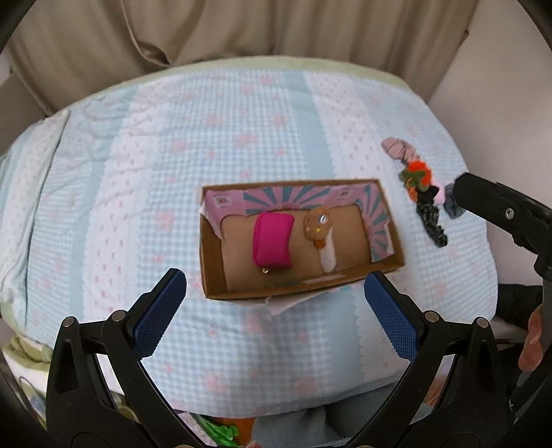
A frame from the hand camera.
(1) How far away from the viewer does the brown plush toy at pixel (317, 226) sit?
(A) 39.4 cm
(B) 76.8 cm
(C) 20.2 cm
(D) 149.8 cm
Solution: (A) 39.4 cm
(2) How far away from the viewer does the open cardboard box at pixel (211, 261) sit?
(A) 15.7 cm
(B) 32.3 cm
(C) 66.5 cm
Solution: (B) 32.3 cm
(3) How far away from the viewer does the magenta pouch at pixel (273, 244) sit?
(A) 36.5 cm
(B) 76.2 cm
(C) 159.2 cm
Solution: (A) 36.5 cm
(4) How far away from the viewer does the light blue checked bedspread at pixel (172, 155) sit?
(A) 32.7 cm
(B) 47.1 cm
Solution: (B) 47.1 cm
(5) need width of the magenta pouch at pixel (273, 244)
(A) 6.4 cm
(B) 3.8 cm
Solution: (A) 6.4 cm
